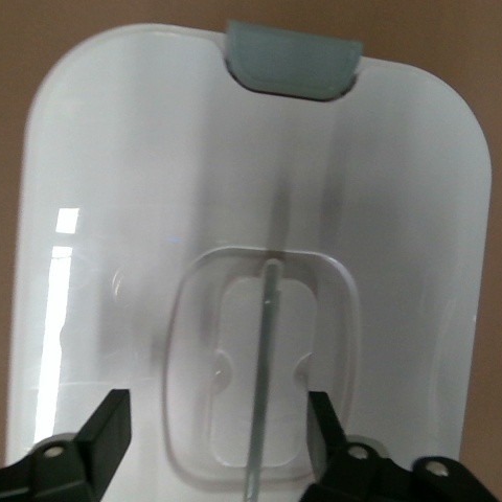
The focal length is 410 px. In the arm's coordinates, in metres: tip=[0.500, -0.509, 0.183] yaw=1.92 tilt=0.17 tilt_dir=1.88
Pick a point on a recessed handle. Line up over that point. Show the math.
Recessed handle: pixel (266, 355)
Where the gripper would land: (211, 373)
Gap right in the image: about 0.028 m
Gap up in the image: about 0.007 m
Image right, in the arm's axes = (cos(yaw), sin(yaw)) = (cos(1.92), sin(1.92)) = (-0.342, 0.940)
Image up, in the arm's axes = (-sin(yaw), cos(yaw)) = (-0.940, -0.342)
Move = gap right * image right + gap up * image up = 0.028 * (-0.342, 0.940) + 0.007 * (-0.940, -0.342) = (-0.016, 0.024) m
Goal = tip + move = (0.500, -0.509) + (-0.016, 0.024) = (0.484, -0.485) m
Length of the move = sqrt((-0.016)^2 + 0.024^2) = 0.029 m
Lined up to begin with (within 0.02 m)? 0.029 >= 0.02, so no
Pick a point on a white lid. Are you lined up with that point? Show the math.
White lid: pixel (147, 189)
Where the gripper would land: (211, 373)
Gap right in the image: about -0.028 m
Gap up in the image: about 0.091 m
Image right, in the arm's axes = (cos(yaw), sin(yaw)) = (cos(1.92), sin(1.92)) = (-0.342, 0.940)
Image up, in the arm's axes = (-sin(yaw), cos(yaw)) = (-0.940, -0.342)
Move = gap right * image right + gap up * image up = -0.028 * (-0.342, 0.940) + 0.091 * (-0.940, -0.342) = (-0.076, -0.057) m
Goal = tip + move = (0.500, -0.509) + (-0.076, -0.057) = (0.424, -0.566) m
Length of the move = sqrt((-0.076)^2 + (-0.057)^2) = 0.095 m
Lined up (within 0.02 m)? 0.095 >= 0.02, so no
